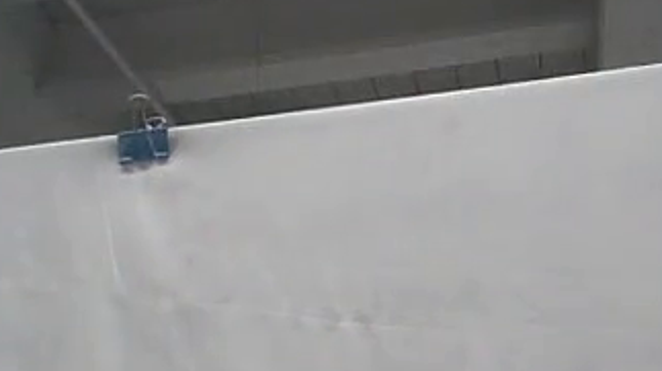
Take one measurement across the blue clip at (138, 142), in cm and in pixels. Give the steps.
Actual size ≈ 4.9 cm
Edge pixels: (117, 145), (168, 139)
Size in the image = √((168 - 117)² + (145 - 139)²) = 51 px
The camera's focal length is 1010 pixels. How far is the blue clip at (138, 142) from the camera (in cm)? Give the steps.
Distance = focal length · actual size / size in the image = 1010 · 4.9 / 51 = 97.0 cm
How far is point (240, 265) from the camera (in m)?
0.937
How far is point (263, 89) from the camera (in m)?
3.629
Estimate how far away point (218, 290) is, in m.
0.936
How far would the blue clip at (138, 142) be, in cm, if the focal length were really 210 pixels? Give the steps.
Distance = focal length · actual size / size in the image = 210 · 4.9 / 51 = 20.2 cm
